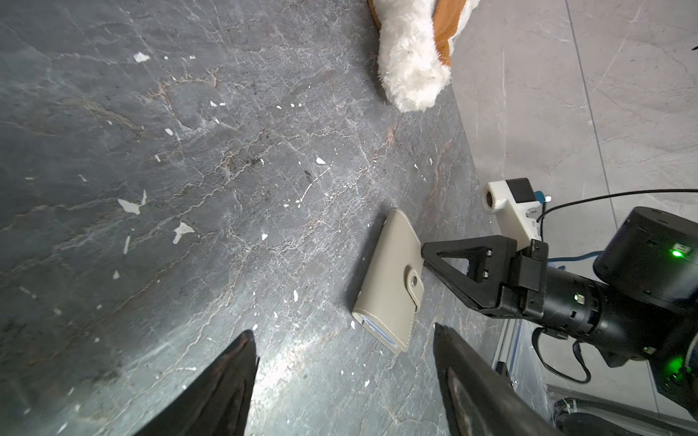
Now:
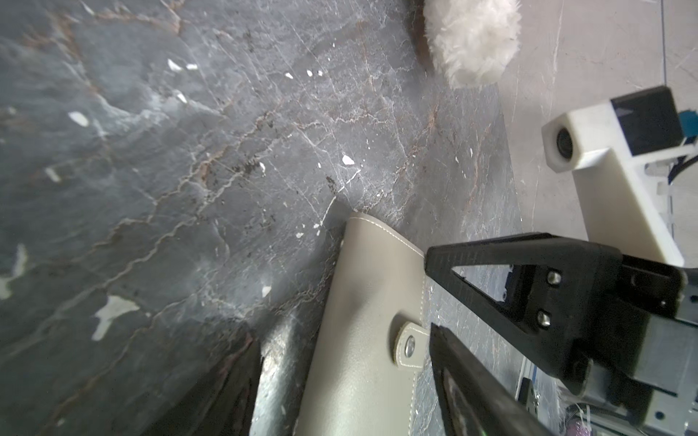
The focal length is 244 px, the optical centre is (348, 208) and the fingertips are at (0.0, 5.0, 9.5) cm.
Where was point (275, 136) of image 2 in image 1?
[269, 143]
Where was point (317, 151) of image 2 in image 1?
[297, 154]
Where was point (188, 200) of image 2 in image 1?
[219, 177]
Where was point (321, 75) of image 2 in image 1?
[300, 106]
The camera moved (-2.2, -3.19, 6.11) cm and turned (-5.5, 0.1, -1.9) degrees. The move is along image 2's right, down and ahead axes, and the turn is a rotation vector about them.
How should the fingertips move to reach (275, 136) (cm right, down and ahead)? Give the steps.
Match in image 1: (269, 143)
Lens distortion: small, but non-square pixels can throw off triangulation
Depth by eye ≈ 10.9 cm
Right of the camera ≈ -3.3 cm
Down from the camera ≈ -3.0 cm
From the fingertips = (right, down, depth) − fingertips = (-3.3, -3.0, 10.9) − (0.0, 5.0, 9.5) = (-3.3, -8.0, 1.4) cm
Between the fingers? no
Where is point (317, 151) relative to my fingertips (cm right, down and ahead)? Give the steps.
Match in image 1: (297, 154)
Lens distortion: small
Corrected for the turn = (297, 154) rotated by (5.5, -0.1, 1.9) degrees = (297, 127)
Shift in y = 127 − 151 = -24 px
Pixels from centre = 127 − 208 = -81 px
Depth = (focal length × move down − pixels from centre × move ahead) / shift = (244 × (-3.19) − (-81) × 6.11) / (-24) = (-778.36 − (-494.91)) / (-24) = -283.45 / (-24) = 11.8 cm
Right of the camera ≈ -1.5 cm
Down from the camera ≈ -2.6 cm
From the fingertips = (right, down, depth) − fingertips = (-1.5, -2.6, 11.8) − (0.0, 5.0, 9.5) = (-1.5, -7.6, 2.3) cm
Between the fingers? no
